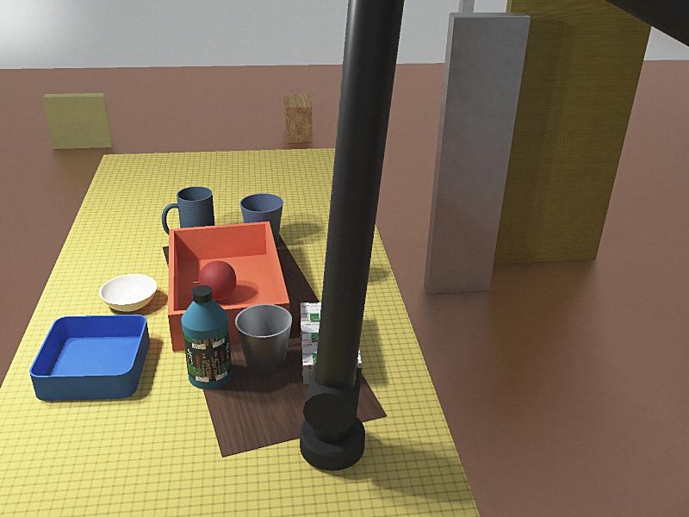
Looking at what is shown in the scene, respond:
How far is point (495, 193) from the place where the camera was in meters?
2.522

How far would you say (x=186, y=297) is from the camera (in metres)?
1.301

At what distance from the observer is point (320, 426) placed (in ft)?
3.009

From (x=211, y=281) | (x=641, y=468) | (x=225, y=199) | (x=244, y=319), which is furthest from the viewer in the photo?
(x=641, y=468)

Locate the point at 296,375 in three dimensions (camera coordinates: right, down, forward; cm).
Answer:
(-7.7, 18.9, 112.1)

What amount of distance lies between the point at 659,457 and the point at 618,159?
122.5 centimetres

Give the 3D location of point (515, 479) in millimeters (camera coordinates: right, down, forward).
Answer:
(475, 614, 1925)

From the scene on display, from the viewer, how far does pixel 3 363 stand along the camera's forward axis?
90.82 inches

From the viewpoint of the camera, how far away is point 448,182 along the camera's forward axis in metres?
2.474

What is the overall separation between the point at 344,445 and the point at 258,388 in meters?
0.208

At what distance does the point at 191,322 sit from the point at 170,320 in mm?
116

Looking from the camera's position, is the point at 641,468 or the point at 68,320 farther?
the point at 641,468

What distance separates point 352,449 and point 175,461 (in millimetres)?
248

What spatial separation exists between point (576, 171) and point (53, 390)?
223.8cm

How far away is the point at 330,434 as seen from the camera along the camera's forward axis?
93.8 cm

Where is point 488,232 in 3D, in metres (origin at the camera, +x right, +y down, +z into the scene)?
(0.543, -0.099, 2.604)

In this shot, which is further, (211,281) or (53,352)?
(211,281)

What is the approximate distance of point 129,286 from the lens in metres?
1.311

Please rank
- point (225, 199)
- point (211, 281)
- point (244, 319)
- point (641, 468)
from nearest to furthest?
point (244, 319) → point (211, 281) → point (225, 199) → point (641, 468)

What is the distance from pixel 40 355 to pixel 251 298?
381 mm

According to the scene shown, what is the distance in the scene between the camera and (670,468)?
6.471 feet

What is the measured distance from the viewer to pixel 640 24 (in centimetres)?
247.1

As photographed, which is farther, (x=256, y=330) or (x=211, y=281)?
(x=211, y=281)
